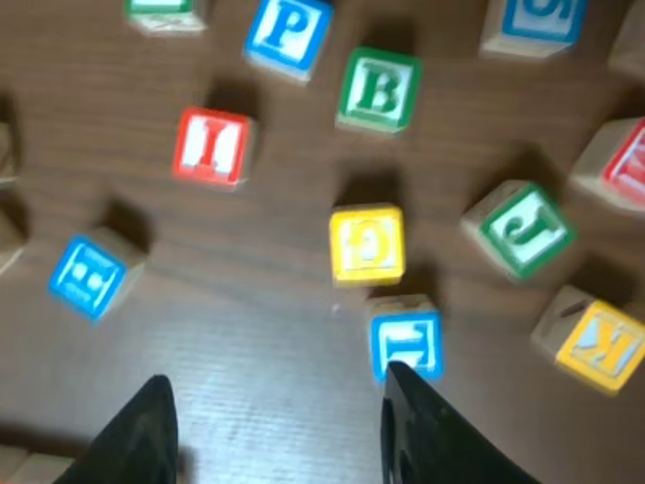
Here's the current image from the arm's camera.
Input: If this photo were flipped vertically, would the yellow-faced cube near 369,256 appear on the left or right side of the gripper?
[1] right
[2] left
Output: [1]
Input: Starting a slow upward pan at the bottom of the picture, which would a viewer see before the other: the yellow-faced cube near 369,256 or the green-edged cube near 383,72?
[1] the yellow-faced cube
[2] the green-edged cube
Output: [1]
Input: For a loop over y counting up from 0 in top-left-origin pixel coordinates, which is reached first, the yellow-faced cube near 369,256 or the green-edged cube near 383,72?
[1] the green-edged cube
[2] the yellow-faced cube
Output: [1]
